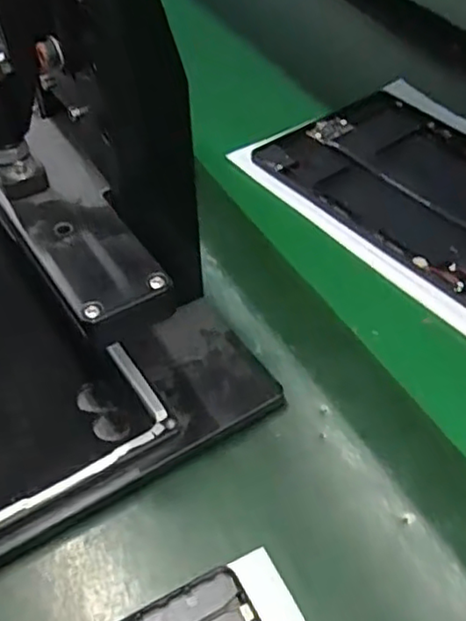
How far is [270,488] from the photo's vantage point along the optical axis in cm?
32.3

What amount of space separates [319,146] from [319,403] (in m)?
0.252

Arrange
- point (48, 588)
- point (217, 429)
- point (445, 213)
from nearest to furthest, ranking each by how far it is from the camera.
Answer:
point (48, 588), point (217, 429), point (445, 213)

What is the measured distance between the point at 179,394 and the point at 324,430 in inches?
3.10

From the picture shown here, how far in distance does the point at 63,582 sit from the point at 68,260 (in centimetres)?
14.3

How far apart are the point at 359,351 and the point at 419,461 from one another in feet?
0.263

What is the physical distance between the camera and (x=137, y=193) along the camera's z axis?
33.0 cm

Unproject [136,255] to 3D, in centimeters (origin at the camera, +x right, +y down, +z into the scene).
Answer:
(-4.3, -2.4, 30.0)

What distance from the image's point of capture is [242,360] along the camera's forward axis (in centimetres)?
36.4

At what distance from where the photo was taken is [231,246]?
1.462 feet

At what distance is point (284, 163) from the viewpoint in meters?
0.505

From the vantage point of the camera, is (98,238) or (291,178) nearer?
(98,238)

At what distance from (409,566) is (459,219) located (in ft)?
0.851

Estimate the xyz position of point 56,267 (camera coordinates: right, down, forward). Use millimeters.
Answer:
(-75, -18, 289)

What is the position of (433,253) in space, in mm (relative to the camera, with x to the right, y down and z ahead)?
(135, -38, 437)

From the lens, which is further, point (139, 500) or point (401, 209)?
point (401, 209)

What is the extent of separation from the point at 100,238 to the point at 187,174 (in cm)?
5.4

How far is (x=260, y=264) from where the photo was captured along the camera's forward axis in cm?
43.4

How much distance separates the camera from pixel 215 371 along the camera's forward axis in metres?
0.358

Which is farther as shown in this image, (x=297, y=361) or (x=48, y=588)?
(x=297, y=361)

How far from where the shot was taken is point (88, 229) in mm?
309

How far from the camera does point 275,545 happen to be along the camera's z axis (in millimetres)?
304

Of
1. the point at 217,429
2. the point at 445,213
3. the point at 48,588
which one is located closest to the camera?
the point at 48,588
